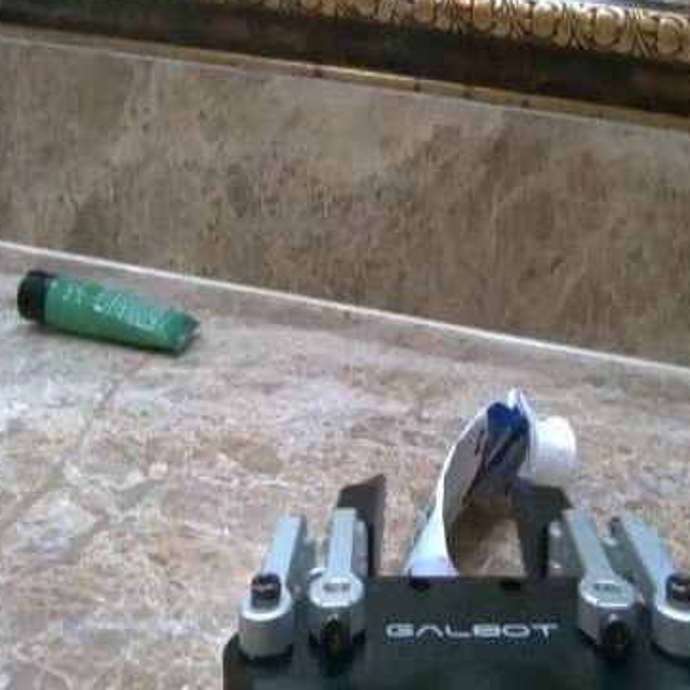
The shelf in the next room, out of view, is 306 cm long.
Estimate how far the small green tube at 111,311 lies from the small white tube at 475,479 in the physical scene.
Approximately 23.3cm.
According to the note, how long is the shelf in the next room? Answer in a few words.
306 cm long
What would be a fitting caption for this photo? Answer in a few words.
Robot gripper over a stone countertop
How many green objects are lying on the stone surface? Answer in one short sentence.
There is one green object on the stone surface.
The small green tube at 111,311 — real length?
Approximately 10.4cm.
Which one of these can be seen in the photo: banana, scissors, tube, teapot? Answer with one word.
Tube
